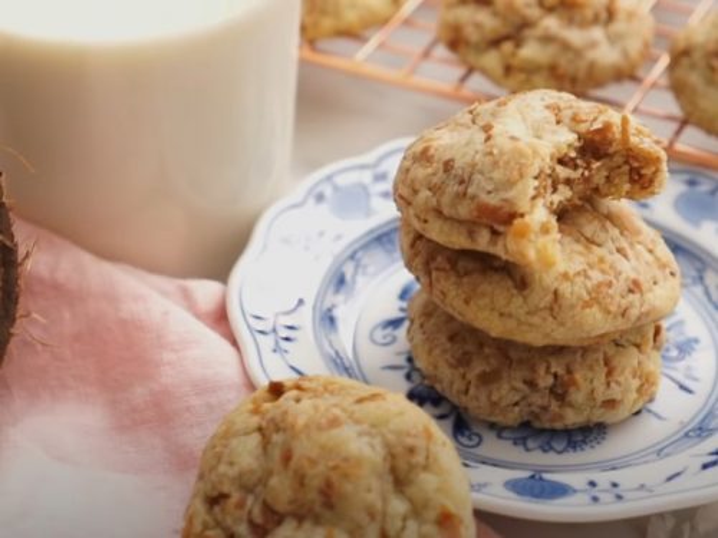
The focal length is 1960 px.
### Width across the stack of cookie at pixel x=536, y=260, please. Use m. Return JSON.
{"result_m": 0.062}

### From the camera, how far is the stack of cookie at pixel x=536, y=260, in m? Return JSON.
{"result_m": 0.466}

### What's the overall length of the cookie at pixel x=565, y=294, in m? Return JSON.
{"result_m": 0.063}

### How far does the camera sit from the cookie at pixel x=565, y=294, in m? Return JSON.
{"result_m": 0.483}

